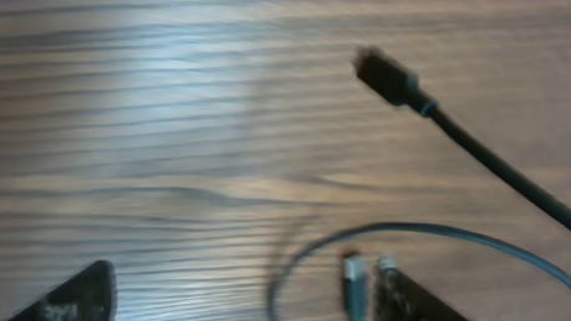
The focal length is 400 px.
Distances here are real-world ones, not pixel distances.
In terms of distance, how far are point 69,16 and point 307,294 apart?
0.187m

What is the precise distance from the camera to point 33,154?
0.160m

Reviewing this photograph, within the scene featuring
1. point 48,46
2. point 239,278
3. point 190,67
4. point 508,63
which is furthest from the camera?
point 508,63

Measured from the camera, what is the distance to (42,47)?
6.05 inches

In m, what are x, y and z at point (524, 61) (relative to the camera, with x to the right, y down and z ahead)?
(0.158, -0.066, 0.276)

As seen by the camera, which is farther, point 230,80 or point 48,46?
point 230,80

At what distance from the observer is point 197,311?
0.206 meters

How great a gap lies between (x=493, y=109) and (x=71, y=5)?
0.832 ft

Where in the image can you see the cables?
(497, 173)

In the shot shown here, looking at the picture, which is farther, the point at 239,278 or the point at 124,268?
the point at 239,278

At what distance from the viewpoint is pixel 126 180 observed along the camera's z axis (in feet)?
0.586

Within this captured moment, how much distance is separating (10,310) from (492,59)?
11.76 inches

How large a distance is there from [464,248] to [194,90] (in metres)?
0.212

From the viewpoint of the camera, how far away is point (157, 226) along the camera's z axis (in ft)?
0.620

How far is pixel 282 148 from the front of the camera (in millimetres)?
210

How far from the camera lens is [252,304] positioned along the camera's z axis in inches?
8.66

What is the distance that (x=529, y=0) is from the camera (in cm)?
26.8

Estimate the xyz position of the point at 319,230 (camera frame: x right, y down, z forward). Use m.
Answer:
(0.018, 0.039, 0.230)
